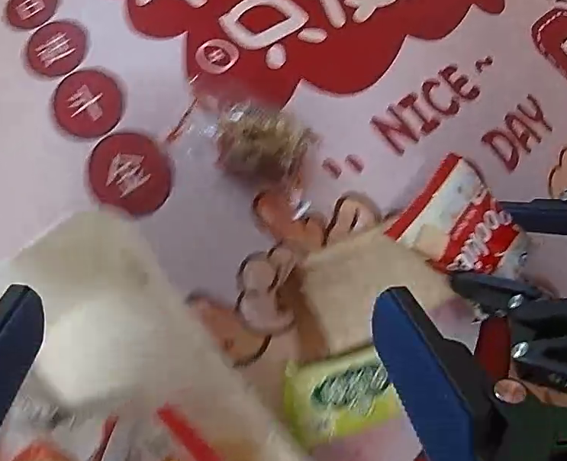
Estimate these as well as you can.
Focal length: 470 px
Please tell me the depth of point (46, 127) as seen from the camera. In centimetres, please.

29.4cm

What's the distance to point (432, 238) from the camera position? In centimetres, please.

24.4cm

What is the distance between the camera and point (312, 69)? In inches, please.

12.4in

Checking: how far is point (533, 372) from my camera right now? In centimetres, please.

17.1cm

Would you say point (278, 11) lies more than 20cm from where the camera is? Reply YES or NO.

YES

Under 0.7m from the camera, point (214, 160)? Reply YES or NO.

YES

